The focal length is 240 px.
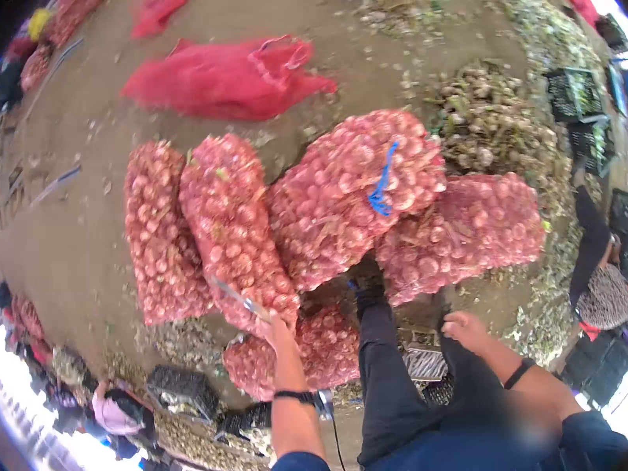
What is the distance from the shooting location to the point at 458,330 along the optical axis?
0.447 meters

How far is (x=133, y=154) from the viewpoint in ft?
2.178

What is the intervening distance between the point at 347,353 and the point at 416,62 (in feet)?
3.994

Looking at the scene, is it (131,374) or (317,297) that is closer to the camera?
(317,297)

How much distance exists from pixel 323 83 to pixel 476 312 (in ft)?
4.488

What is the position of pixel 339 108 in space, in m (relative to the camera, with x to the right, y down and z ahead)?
(0.090, -0.469, 0.800)

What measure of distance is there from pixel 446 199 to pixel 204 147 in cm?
77.6

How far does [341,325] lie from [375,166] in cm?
66.5

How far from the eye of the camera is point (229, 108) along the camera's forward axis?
2.505 ft

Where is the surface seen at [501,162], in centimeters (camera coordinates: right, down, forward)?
(72.0, -28.2, 69.3)

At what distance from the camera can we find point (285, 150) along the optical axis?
2.907 feet

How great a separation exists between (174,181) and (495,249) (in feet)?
3.786

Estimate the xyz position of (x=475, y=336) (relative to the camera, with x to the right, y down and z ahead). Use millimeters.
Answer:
(340, 219, 398)

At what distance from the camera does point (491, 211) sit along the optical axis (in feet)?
2.046

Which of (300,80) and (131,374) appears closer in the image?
(300,80)

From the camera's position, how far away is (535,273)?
1.031 metres

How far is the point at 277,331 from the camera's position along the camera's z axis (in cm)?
54.5

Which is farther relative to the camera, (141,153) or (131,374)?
(131,374)

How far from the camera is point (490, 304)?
3.556 ft

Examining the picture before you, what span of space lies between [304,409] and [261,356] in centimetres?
65.4

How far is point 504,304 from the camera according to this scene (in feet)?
3.604
